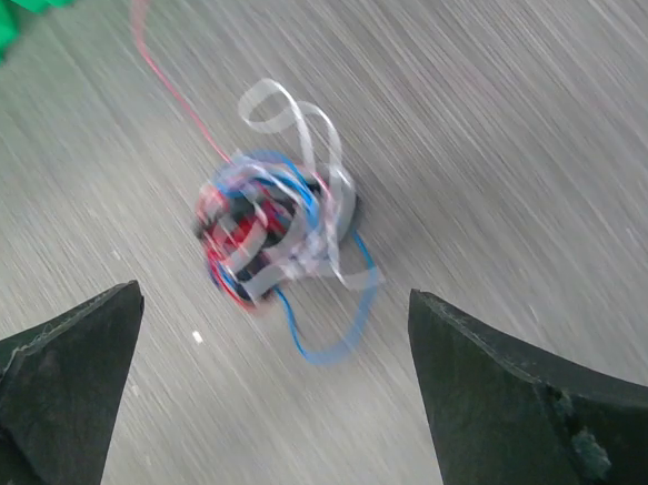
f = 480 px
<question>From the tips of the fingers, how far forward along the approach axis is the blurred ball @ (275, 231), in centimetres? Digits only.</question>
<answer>7.7</answer>
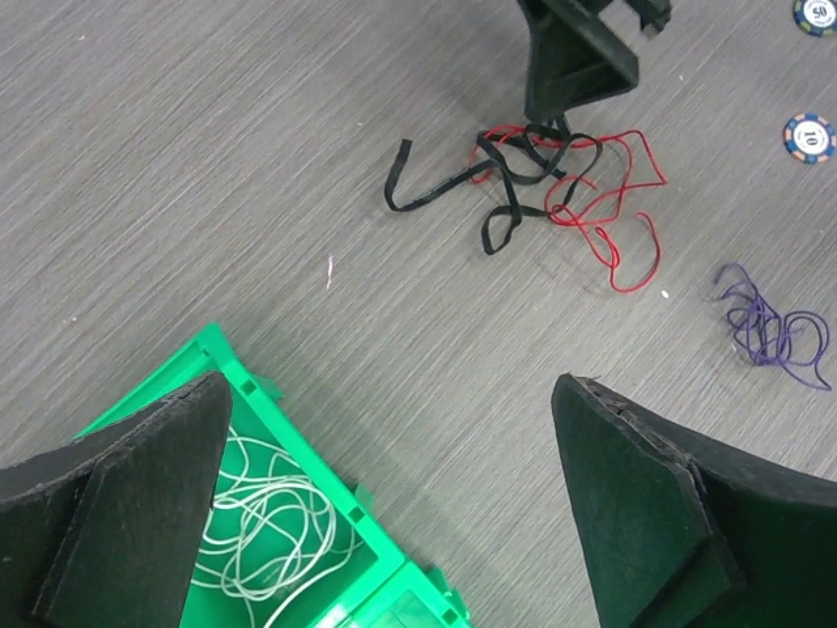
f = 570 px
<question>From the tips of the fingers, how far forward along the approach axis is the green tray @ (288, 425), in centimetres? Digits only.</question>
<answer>6.8</answer>
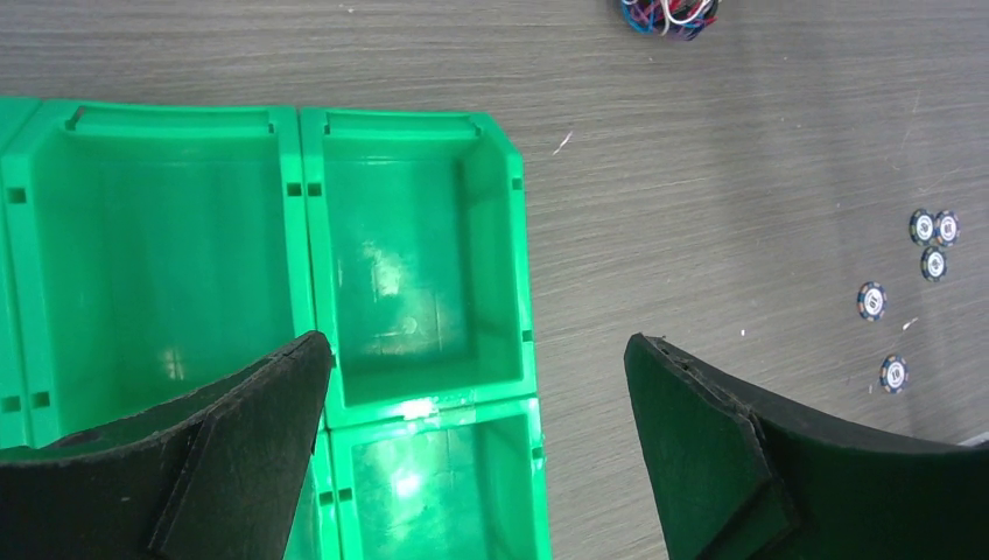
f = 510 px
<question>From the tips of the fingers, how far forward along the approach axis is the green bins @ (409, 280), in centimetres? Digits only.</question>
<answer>14.5</answer>
